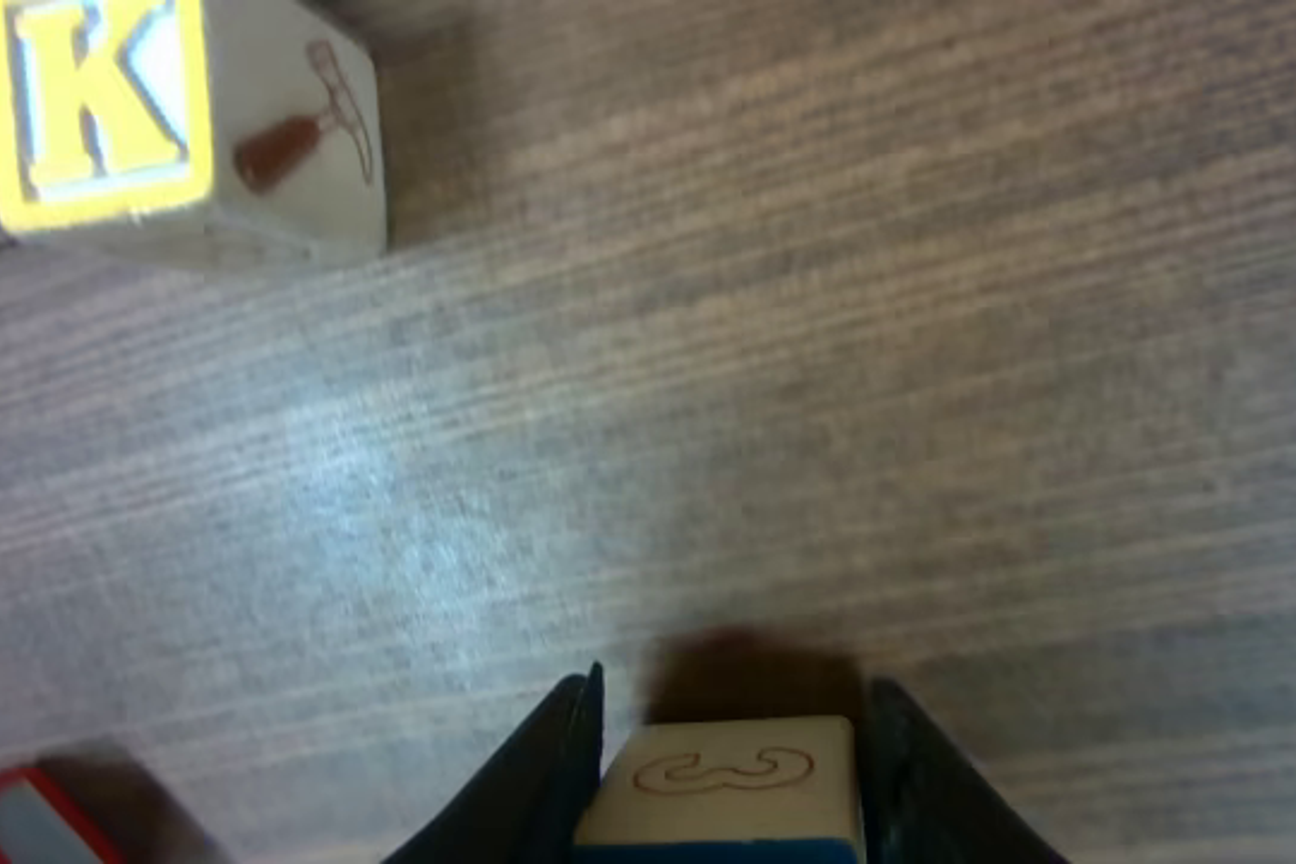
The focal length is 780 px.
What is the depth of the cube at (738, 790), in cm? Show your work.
Actual span ~ 2.7 cm
Edges: (601, 790), (855, 790)
Apparent span = 855 - 601 = 254 px
Depth = focal length * actual span / apparent span = 780 * 2.7 / 254 = 8.3 cm
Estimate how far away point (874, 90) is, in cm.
9.7
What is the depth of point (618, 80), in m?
0.102
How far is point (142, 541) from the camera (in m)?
0.117
